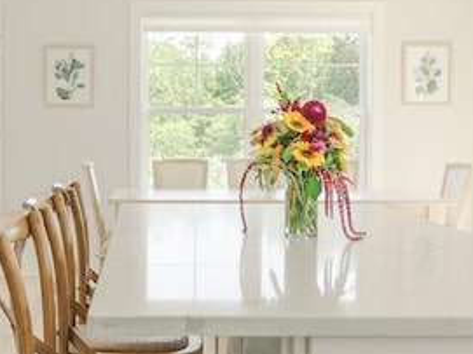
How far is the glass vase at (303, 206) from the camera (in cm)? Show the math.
Opposite edges: (304, 176), (301, 235)
Physical span ≈ 16.7 cm
Span in the image = √((304 − 301)² + (235 − 176)²) = 59 px
Focal length ≈ 800 px
Distance = focal length × physical span / span in the image = 800 × 16.7 / 59 = 226.4 cm
